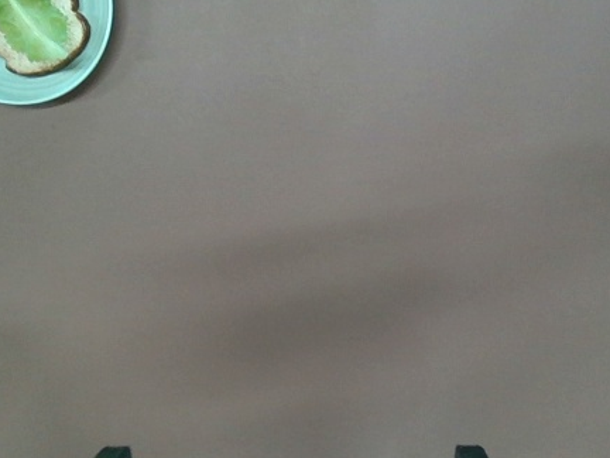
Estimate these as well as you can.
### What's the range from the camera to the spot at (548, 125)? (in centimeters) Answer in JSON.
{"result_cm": 57.7}

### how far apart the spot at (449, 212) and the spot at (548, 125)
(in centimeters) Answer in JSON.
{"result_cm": 13.9}

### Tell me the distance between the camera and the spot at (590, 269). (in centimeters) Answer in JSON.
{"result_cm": 61.2}

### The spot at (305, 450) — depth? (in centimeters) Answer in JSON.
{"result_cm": 66.7}

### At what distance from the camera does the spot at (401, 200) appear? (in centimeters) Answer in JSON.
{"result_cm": 59.7}

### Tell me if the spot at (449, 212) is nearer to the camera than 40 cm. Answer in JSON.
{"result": false}

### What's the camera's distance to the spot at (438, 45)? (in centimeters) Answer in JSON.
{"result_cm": 56.1}

